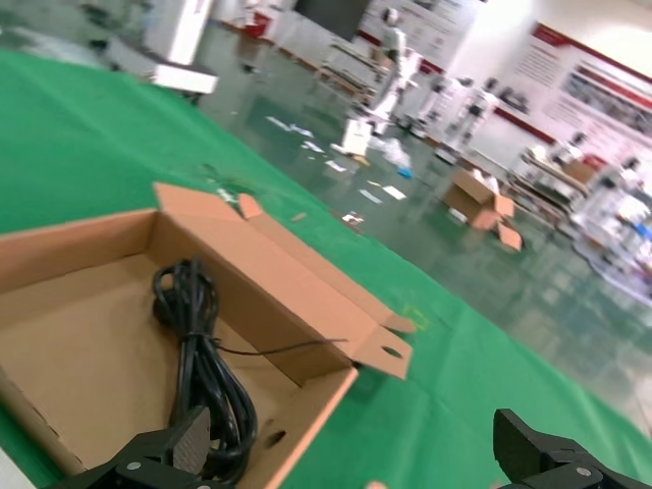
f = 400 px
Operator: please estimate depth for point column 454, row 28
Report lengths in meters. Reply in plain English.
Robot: Relative to the camera, point column 454, row 28 sits at a depth of 5.98 m.
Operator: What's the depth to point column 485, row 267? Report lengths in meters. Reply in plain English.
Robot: Point column 485, row 267 lies at roughly 3.37 m from the camera.
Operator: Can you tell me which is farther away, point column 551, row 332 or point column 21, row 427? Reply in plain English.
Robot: As for point column 551, row 332 and point column 21, row 427, the farther away is point column 551, row 332.
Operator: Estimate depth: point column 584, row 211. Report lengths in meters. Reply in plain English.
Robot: Point column 584, row 211 sits 5.63 m from the camera.
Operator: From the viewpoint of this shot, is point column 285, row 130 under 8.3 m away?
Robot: yes
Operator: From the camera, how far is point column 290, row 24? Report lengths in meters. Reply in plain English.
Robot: Point column 290, row 24 has a depth from the camera of 6.81 m.
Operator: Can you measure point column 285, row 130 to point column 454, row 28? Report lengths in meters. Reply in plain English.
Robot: The real-world distance between point column 285, row 130 and point column 454, row 28 is approximately 3.79 m.
